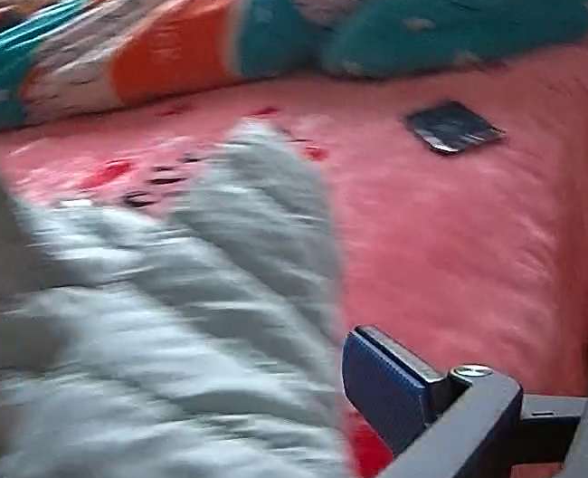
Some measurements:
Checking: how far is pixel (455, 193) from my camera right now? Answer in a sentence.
The camera depth at pixel (455, 193) is 47.5 centimetres.
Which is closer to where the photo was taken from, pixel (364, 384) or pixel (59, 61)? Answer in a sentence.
Between pixel (364, 384) and pixel (59, 61), the lens is nearest to pixel (364, 384).
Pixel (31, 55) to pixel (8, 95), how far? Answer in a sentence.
The distance of pixel (31, 55) from pixel (8, 95) is about 8.1 centimetres.
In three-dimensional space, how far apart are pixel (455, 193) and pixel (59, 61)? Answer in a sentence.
In the real scene, pixel (455, 193) and pixel (59, 61) are separated by 80.5 centimetres, point to point.
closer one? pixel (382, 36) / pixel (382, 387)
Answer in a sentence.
Between pixel (382, 36) and pixel (382, 387), the lens is nearest to pixel (382, 387).
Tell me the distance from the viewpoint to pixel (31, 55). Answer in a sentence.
Pixel (31, 55) appears at a camera distance of 106.8 centimetres.
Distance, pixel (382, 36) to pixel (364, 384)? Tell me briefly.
Straight-line distance, pixel (382, 36) to pixel (364, 384): 71.0 centimetres.
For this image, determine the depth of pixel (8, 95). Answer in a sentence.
Pixel (8, 95) appears at a camera distance of 107.1 centimetres.
